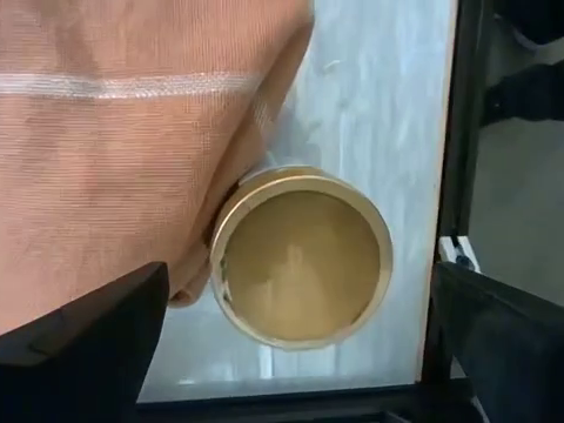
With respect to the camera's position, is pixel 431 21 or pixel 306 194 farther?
pixel 431 21

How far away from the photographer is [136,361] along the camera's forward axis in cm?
8.5

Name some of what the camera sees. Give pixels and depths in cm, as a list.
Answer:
- tan round jar [301, 257]: 13.6 cm
- pinkish cloth [68, 154]: 12.8 cm

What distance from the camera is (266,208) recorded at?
133mm

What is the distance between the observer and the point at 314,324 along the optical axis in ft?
0.45

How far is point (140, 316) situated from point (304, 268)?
6.5 centimetres

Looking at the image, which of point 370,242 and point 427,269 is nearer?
point 370,242

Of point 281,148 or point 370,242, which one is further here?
point 281,148

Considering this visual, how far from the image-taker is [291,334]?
137 mm

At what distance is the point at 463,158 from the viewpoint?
244mm

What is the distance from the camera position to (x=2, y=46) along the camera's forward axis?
123 millimetres

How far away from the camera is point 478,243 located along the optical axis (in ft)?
3.80

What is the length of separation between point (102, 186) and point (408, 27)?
18.9cm

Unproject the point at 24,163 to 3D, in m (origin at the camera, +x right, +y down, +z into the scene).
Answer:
(-0.089, -0.016, 0.127)

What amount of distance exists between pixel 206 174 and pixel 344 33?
135 mm

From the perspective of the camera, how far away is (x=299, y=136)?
0.23m

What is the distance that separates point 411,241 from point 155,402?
0.667ft

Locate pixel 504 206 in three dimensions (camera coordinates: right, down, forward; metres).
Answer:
(0.658, -0.016, 1.143)
